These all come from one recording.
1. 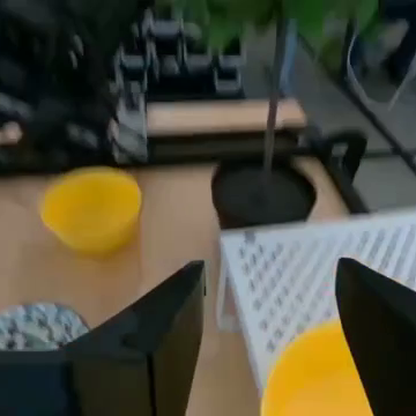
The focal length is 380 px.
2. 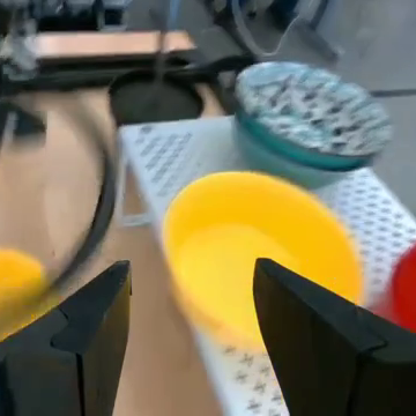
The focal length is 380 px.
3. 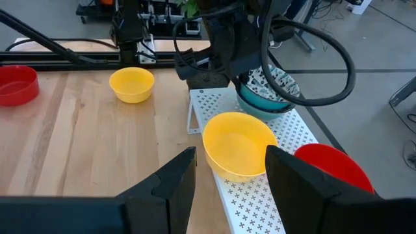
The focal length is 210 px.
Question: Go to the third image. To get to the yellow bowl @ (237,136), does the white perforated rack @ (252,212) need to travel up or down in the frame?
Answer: up

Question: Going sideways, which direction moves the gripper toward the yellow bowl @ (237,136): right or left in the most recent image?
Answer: right

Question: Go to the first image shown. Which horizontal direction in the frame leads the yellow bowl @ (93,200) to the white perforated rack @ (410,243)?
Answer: right

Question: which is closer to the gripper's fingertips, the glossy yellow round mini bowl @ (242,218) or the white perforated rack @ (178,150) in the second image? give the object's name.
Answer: glossy yellow round mini bowl

